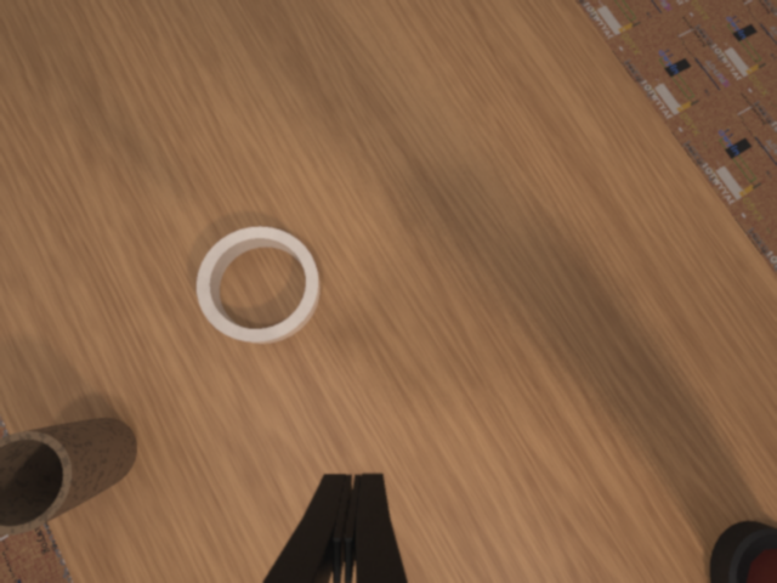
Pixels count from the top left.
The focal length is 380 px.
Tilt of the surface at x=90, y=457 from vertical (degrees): 0°
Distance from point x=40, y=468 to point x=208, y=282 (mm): 168 millimetres
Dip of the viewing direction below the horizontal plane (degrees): 77°
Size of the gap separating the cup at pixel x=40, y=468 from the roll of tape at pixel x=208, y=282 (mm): 100 millimetres
